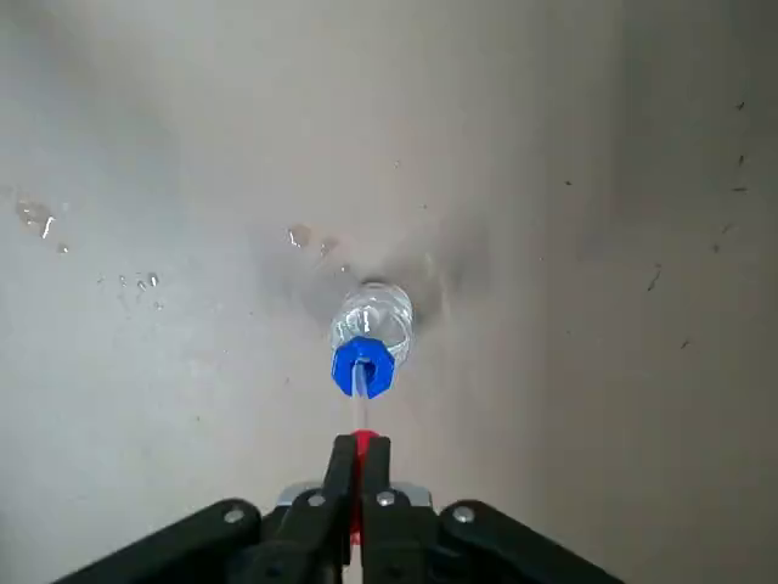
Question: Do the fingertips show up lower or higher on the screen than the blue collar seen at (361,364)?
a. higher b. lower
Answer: b. lower

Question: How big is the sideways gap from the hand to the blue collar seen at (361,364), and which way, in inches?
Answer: Left 0.3 inches.

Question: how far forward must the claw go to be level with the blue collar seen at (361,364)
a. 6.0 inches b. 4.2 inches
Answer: b. 4.2 inches

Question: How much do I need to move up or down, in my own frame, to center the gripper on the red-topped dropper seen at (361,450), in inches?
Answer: Up 0.4 inches.

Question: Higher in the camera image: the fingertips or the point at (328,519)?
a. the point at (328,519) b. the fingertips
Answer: b. the fingertips

